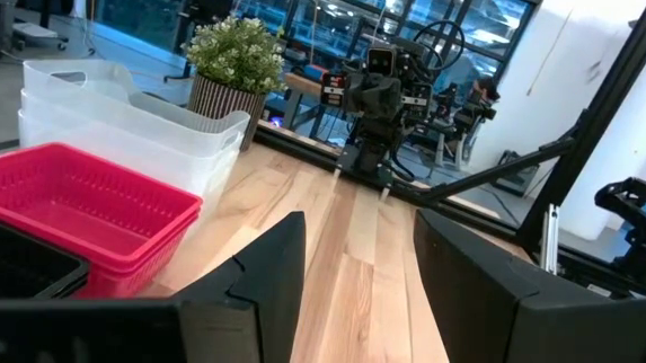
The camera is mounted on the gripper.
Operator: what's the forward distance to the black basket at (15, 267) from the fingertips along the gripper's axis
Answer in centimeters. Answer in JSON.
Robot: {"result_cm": 10.0}
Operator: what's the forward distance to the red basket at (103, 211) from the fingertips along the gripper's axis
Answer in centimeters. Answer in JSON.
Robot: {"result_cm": 23.7}
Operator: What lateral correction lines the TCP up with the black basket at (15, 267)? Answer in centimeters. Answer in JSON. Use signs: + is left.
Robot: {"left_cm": 21.2}
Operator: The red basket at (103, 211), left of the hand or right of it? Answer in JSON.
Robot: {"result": "left"}
